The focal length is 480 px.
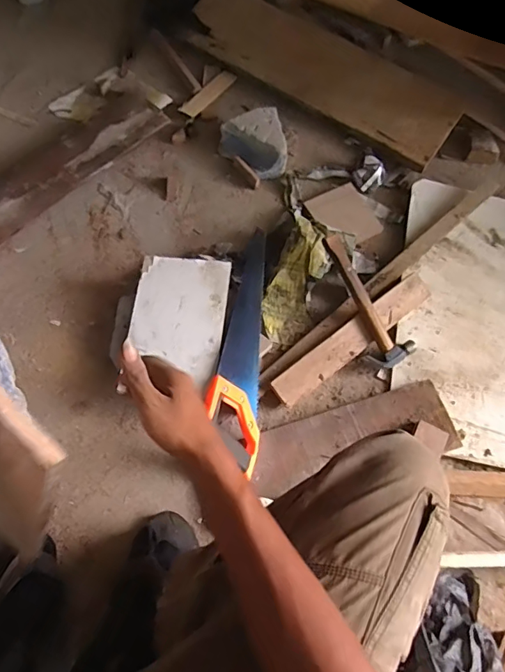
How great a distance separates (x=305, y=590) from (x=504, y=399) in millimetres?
624

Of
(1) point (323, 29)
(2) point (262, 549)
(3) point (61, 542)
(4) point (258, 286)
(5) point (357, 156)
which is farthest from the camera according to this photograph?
(1) point (323, 29)

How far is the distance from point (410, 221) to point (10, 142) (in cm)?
84.2

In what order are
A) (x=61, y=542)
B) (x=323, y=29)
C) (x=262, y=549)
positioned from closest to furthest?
1. (x=262, y=549)
2. (x=61, y=542)
3. (x=323, y=29)

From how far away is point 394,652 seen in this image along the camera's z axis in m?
0.410

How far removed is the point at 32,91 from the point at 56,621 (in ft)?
3.450

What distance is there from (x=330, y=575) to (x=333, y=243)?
0.559 meters

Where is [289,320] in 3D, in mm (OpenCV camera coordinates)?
(66, -27, 870)

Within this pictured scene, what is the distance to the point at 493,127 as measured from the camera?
107.7 centimetres

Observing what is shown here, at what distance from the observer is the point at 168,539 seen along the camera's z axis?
0.688 metres

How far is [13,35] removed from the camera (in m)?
1.143

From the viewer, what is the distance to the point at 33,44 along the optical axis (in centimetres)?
112.5

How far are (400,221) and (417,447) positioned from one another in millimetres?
605

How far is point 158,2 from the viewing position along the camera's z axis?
119.1 centimetres

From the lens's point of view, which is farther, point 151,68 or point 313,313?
point 151,68

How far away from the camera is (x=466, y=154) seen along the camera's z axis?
3.458ft

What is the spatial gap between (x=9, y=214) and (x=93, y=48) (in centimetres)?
51.9

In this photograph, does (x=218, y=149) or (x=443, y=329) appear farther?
(x=218, y=149)

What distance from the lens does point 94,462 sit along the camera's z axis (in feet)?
2.447

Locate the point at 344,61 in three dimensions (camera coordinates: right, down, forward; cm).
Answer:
(21.2, -63.4, 113.7)

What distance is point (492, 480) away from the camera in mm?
768

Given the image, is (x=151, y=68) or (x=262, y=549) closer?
(x=262, y=549)

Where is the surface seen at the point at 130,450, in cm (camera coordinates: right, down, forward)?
(-19.7, 18.6, 75.7)
